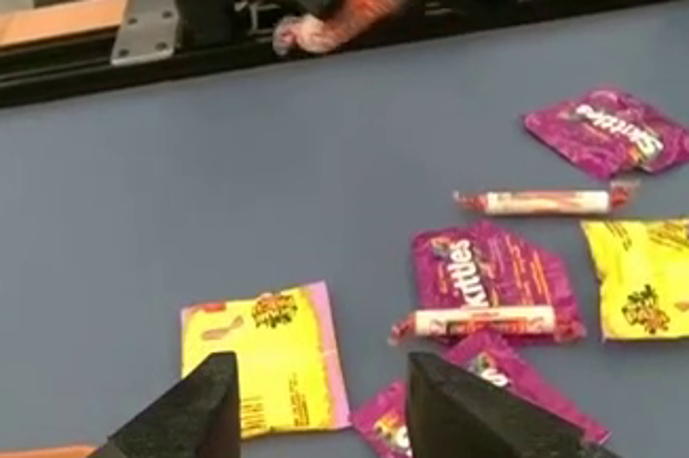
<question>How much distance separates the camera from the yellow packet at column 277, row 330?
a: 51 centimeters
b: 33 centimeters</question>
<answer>b: 33 centimeters</answer>
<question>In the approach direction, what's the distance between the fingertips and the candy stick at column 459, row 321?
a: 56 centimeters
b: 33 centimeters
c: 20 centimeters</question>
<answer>c: 20 centimeters</answer>
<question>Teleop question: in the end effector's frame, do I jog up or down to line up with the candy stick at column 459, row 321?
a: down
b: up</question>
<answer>a: down</answer>
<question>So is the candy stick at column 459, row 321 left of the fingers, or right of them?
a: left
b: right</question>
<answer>b: right</answer>
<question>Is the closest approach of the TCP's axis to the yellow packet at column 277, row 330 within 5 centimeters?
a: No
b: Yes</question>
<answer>a: No</answer>
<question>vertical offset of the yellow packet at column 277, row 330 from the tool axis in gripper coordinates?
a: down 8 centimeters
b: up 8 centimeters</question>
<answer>a: down 8 centimeters</answer>
